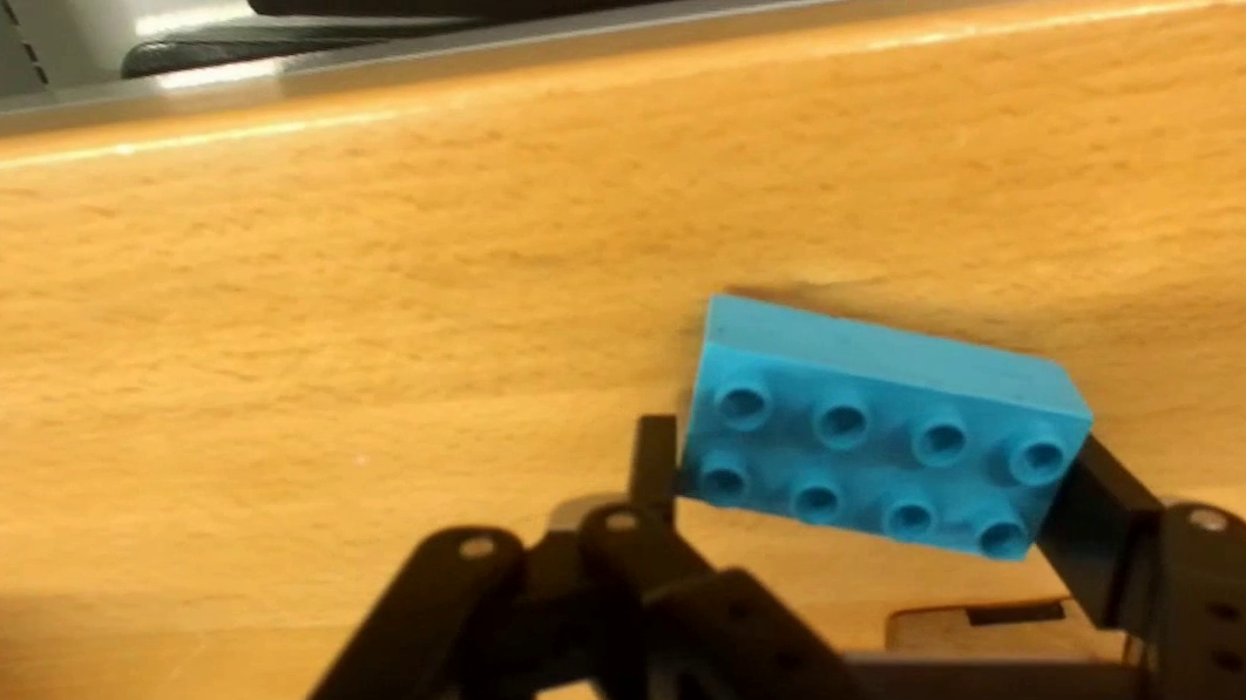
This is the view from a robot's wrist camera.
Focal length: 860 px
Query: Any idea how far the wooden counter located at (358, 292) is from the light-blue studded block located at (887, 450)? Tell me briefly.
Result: Somewhere around 4.1 inches.
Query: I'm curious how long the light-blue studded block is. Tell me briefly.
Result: Roughly 2.6 inches at its longest.
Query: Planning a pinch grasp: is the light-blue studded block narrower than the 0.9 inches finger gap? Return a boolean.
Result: false
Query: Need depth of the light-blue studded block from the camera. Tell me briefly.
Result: Approximately 5.7 inches.
